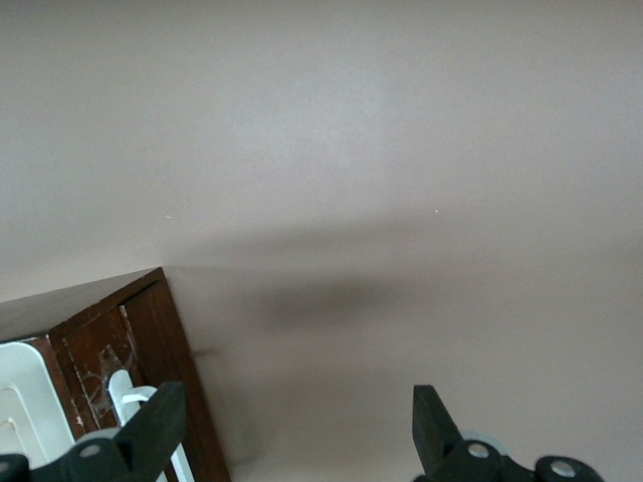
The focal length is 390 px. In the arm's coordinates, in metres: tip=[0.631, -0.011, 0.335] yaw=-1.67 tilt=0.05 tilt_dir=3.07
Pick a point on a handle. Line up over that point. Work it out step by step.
Handle: pixel (126, 395)
Going straight down, the gripper lands at: (313, 232)
Offset right in the picture ≈ -0.167 m
Offset up in the picture ≈ -0.118 m
Picture right, in the arm's axes = (cos(yaw), sin(yaw)) = (cos(-1.67), sin(-1.67)) = (-0.099, -0.995)
Picture up, in the arm's axes = (-sin(yaw), cos(yaw)) = (0.995, -0.099)
Move = offset right × picture right + offset up × picture up = -0.167 × (-0.099, -0.995) + (-0.118) × (0.995, -0.099) = (-0.101, 0.178) m
Target = tip + move = (0.631, -0.011) + (-0.101, 0.178) = (0.530, 0.167) m
Length of the move = √((-0.101)² + 0.178²) = 0.205 m
Lined up before the move (within 0.02 m)? 0.205 ≥ 0.02, so no
